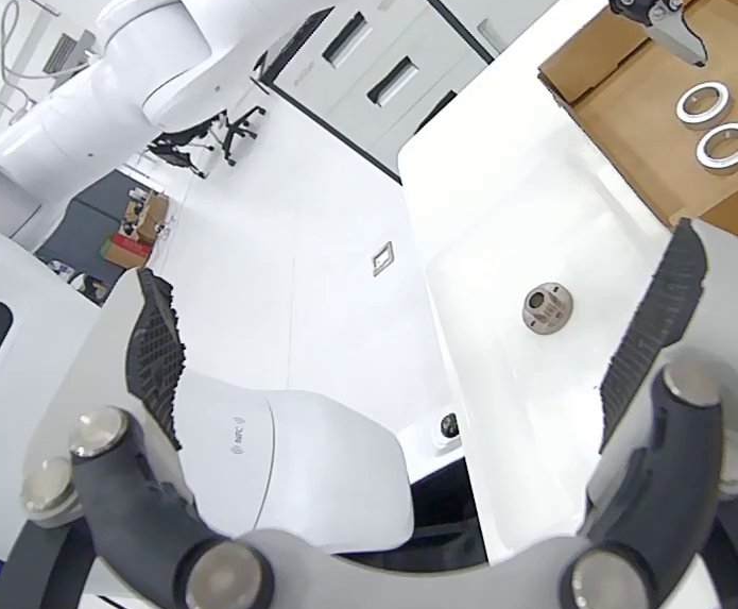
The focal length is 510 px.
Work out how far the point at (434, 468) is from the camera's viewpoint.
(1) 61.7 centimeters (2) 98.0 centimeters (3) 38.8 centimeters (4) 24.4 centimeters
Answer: 2
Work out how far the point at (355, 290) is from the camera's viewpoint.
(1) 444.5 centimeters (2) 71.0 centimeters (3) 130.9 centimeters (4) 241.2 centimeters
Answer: 4
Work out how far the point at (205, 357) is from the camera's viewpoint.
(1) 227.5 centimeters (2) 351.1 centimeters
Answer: 2
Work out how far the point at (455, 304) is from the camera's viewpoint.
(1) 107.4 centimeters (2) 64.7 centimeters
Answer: 2
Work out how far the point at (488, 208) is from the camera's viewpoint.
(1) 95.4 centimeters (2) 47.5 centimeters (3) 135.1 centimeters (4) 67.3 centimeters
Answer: 4
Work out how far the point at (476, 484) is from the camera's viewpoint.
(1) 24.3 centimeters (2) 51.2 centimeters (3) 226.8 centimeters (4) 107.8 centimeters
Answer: 2
